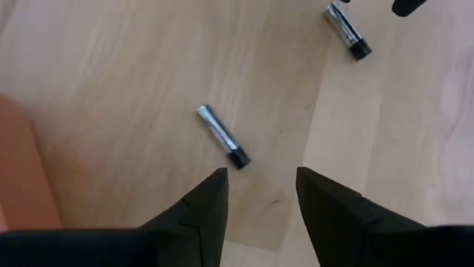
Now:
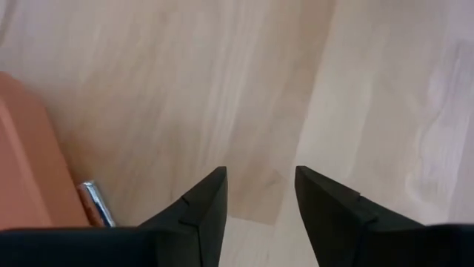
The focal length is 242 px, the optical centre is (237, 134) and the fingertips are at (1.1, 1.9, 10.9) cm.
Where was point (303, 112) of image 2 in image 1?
[308, 121]
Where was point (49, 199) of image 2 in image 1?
[15, 221]
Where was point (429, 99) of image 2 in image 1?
[445, 105]
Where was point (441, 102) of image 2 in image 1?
[457, 110]
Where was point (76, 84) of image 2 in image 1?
[64, 98]
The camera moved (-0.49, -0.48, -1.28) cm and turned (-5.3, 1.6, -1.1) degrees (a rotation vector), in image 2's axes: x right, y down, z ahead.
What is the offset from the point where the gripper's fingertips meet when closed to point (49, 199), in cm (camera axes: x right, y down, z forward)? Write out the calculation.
In image 1: (15, 221)
Lens distortion: small
Corrected for the turn = (15, 221) rotated by (5.3, -1.6, 1.1) degrees = (7, 194)
Shift in x = 7 - 49 = -42 px
Pixels from centre = 7 - 237 = -230 px
Depth = (focal length * move right - pixels from centre * move ahead) / shift = (242 * (-0.49) - (-230) * (-1.28)) / (-42) = (-118.58 - 294.4) / (-42) = -412.98 / (-42) = 9.8 cm
Right of the camera ~ -7.8 cm
Down from the camera ~ 2.7 cm
From the fingertips = (right, down, depth) - fingertips = (-7.8, 2.7, 9.8) - (1.1, 1.9, 10.9) = (-8.9, 0.8, -1.1) cm
If I closed now, would that point be between the fingertips? no
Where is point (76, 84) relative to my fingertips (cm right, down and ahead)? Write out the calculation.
In image 1: (64, 98)
Lens distortion: small
Corrected for the turn = (64, 98) rotated by (5.3, -1.6, 1.1) degrees = (51, 70)
Shift in x = 51 - 76 = -25 px
Pixels from centre = 51 - 237 = -186 px
Depth = (focal length * move right - pixels from centre * move ahead) / shift = (242 * (-0.49) - (-186) * (-1.28)) / (-25) = (-118.58 - 238.08) / (-25) = -356.66 / (-25) = 14.3 cm
Right of the camera = (x - centre x) * depth / focal length = (76 - 237) * 14.3 / 242 = -9.5 cm
Down from the camera = (y - centre y) * depth / focal length = (84 - 134) * 14.3 / 242 = -3.0 cm
From the fingertips = (right, down, depth) - fingertips = (-9.5, -3.0, 14.3) - (1.1, 1.9, 10.9) = (-10.6, -4.9, 3.4) cm
If I closed now, would that point be between the fingertips? no
